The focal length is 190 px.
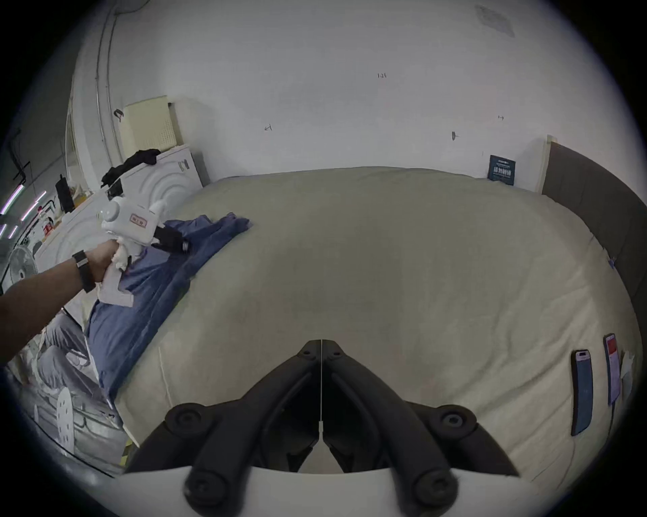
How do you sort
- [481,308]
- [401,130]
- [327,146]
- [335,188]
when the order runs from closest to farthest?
[481,308], [335,188], [401,130], [327,146]

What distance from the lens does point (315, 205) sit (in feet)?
1.69

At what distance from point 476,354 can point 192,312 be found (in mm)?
428

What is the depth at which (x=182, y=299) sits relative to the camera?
0.981ft

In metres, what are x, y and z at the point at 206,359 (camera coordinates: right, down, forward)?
(-0.160, 0.139, 0.207)

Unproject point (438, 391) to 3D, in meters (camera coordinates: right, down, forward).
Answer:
(0.123, 0.143, 0.148)

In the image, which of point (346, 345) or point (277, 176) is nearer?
point (346, 345)

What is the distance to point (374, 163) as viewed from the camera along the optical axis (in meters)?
0.88

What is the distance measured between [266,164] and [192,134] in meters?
0.71

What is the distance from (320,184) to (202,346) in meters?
0.61

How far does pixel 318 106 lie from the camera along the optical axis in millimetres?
758

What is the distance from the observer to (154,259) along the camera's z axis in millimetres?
410

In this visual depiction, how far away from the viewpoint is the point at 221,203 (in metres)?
0.68

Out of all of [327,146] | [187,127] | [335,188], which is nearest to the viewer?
[335,188]

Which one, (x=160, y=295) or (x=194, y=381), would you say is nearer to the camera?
(x=194, y=381)

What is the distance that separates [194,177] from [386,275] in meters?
1.38

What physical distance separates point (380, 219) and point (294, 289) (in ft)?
0.84

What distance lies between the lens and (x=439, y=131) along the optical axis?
66.2cm

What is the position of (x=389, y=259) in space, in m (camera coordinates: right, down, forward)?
(0.112, 0.001, 0.314)

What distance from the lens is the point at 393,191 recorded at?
54.1cm

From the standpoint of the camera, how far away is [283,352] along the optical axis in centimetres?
21.4

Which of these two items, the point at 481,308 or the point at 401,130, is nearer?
the point at 481,308

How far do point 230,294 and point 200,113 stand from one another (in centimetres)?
139.8
